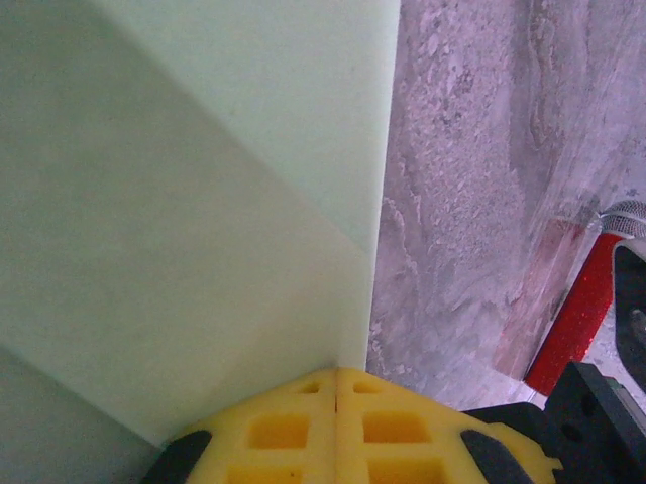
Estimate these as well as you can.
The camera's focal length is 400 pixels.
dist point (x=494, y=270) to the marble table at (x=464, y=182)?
7.5 cm

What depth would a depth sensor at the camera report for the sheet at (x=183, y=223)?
5.1 cm

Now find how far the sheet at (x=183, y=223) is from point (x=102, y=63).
2.0 cm

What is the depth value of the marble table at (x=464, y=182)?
11.7 cm

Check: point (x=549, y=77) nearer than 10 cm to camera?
nope

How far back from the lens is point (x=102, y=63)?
3.9 cm

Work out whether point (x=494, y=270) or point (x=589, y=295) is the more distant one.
point (x=589, y=295)

